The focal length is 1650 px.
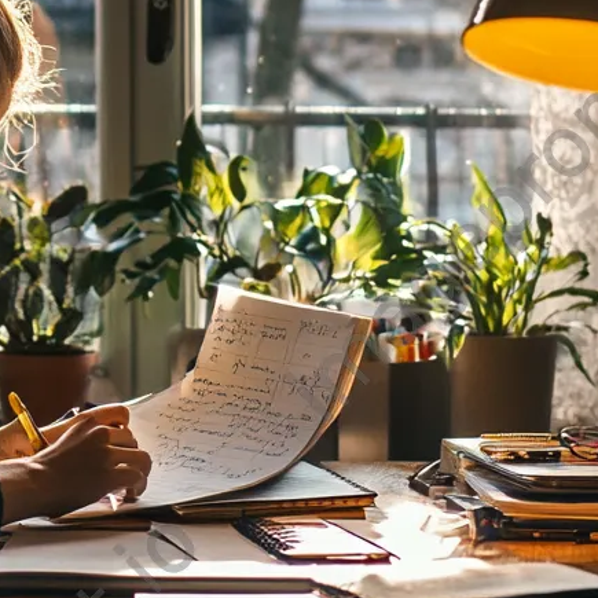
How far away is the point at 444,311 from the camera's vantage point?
226 cm

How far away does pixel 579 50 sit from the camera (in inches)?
63.4

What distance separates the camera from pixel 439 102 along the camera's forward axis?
8.39 feet

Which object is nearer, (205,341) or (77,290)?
(205,341)

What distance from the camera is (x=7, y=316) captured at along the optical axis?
2.30 meters

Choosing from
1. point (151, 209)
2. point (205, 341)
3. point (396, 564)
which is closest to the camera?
point (396, 564)

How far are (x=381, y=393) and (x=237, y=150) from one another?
2.07 ft

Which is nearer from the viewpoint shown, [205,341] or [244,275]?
[205,341]

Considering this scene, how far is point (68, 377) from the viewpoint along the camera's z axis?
7.49 feet

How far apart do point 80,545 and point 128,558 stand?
0.24 feet

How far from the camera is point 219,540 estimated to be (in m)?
1.44

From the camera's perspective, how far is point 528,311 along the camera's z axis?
218 centimetres

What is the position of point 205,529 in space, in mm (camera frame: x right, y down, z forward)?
(-84, 206, 1488)

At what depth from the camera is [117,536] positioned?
1437 mm

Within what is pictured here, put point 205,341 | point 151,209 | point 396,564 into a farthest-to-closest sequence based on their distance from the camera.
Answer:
point 151,209 → point 205,341 → point 396,564

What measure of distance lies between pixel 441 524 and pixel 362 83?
113cm

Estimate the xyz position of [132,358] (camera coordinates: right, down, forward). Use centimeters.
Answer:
(-26, 9, 255)

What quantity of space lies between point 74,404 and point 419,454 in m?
0.51

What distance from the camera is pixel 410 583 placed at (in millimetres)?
1209

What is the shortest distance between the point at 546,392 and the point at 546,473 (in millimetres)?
575

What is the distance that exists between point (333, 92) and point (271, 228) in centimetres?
33

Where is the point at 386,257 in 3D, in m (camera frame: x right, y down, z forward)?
(0.12, -0.06, 2.23)
